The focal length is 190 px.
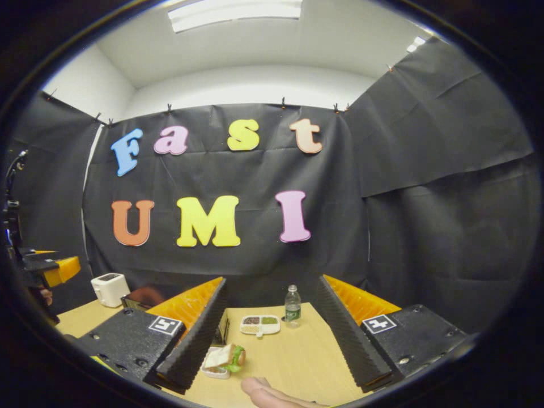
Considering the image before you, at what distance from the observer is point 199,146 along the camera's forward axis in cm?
97.2

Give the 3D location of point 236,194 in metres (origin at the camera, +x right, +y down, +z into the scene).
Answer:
(-0.191, -0.061, 0.976)

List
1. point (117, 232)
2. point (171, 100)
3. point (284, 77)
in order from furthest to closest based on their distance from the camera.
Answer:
point (284, 77) > point (171, 100) > point (117, 232)

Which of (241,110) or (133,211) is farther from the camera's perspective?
(241,110)

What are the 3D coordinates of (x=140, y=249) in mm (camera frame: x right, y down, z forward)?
(-710, 275, 779)

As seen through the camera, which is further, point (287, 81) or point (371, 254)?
point (287, 81)

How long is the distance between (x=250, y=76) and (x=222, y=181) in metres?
1.139

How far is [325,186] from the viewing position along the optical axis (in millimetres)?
1009

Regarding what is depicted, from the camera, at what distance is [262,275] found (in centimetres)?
92.3

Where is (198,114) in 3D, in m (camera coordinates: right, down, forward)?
(-0.470, -0.658, 0.983)

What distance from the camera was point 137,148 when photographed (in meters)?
0.856

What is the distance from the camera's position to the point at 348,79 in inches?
49.42

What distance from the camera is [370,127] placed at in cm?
83.6

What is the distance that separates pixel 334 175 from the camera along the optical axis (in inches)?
40.19

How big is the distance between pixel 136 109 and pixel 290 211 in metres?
1.434

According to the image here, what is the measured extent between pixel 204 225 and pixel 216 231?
0.074m

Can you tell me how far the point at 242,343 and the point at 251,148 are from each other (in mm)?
1079

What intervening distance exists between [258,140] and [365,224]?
2.752ft

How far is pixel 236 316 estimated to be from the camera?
674 millimetres

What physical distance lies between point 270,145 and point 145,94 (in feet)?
4.127

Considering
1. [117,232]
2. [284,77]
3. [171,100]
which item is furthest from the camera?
[284,77]

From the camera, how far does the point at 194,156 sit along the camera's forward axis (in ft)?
3.144

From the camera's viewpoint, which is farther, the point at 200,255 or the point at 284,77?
the point at 284,77
